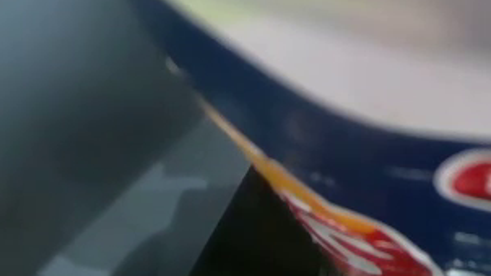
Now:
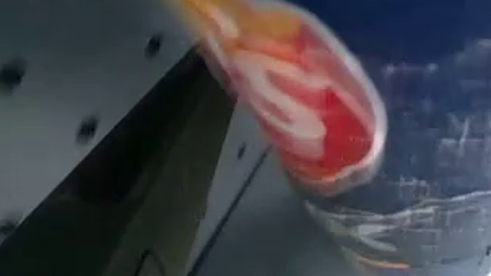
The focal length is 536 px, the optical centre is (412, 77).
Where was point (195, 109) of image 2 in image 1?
on the gripper
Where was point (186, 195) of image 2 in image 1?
on the gripper
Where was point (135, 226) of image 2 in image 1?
on the gripper
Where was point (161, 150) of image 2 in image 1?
on the gripper
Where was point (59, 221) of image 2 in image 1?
on the gripper
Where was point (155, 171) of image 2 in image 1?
on the gripper
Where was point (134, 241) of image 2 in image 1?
on the gripper
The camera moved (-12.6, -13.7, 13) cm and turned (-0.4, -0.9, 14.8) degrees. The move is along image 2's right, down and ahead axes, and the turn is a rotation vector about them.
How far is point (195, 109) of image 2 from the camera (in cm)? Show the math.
In image 1: it moves with the camera, so can't triangulate
Depth by eye ~ 9.4 cm
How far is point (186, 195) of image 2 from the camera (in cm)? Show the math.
In image 1: it moves with the camera, so can't triangulate
Depth by eye ~ 9.2 cm
